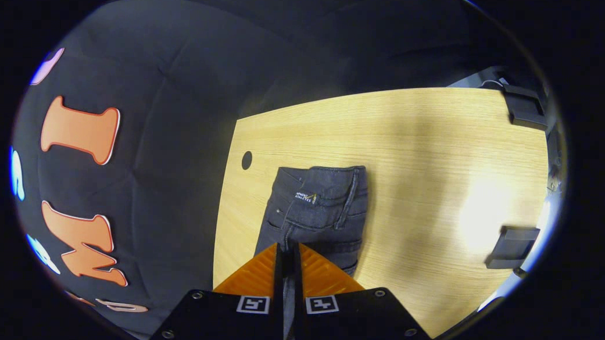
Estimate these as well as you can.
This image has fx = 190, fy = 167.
**Question:** Report the depth value at the surface at (x=398, y=232).
**Answer:** 19.8 cm

**Question:** Find the distance between the surface at (x=197, y=143) and the camera.
**Answer:** 48.1 cm

**Question:** How far apart, point to point, are the surface at (x=197, y=143) and the surface at (x=175, y=276)?
**Answer:** 55.3 cm

